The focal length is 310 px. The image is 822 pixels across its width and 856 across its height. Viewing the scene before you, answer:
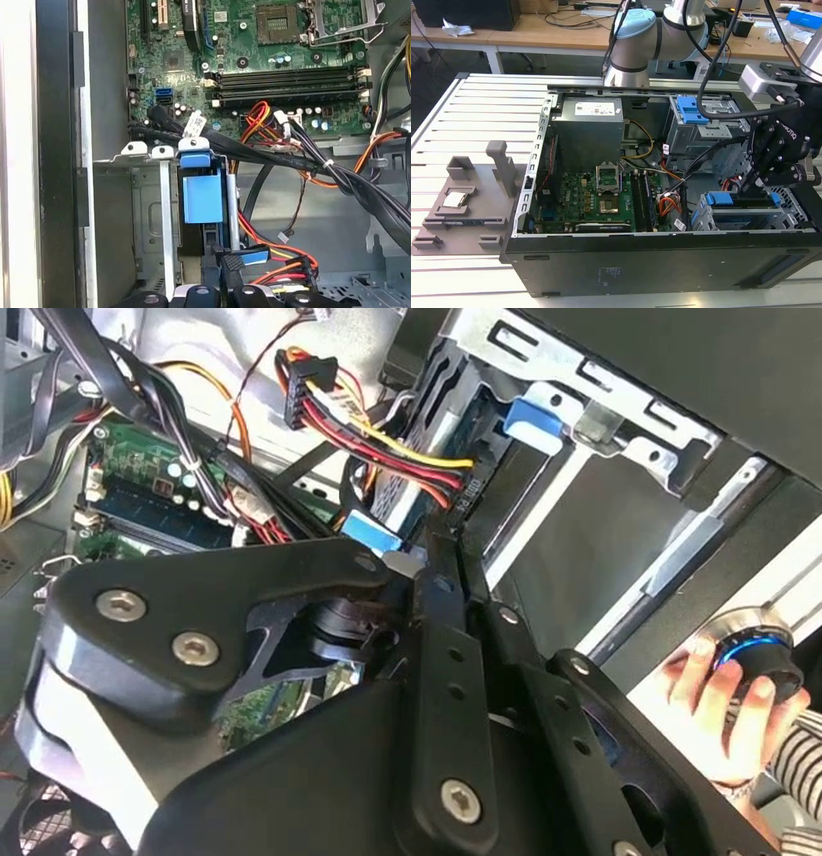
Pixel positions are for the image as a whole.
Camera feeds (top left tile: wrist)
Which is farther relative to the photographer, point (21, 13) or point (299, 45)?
point (21, 13)

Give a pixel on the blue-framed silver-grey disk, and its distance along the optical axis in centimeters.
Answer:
[203,199], 17.4 centimeters

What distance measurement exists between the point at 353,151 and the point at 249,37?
6.18 inches

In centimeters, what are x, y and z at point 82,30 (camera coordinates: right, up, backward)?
(-6.9, 7.0, -17.1)

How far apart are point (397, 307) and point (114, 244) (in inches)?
9.36

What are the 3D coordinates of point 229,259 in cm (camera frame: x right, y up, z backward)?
(1.2, -5.4, -15.9)

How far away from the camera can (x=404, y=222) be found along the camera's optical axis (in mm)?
213

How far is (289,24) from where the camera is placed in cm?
31.7

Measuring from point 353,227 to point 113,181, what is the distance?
244 mm

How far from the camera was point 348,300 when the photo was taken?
0.902 feet

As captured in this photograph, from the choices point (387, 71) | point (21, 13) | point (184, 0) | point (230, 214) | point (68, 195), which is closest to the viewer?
point (68, 195)

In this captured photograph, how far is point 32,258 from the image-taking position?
33.7 cm

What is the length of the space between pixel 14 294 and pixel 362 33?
1.495 feet

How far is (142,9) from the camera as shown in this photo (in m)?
0.318

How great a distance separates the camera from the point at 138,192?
33.0cm

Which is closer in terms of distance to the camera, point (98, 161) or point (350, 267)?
point (98, 161)

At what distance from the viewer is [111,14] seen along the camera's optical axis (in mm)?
282

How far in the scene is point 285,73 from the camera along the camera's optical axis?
12.13 inches
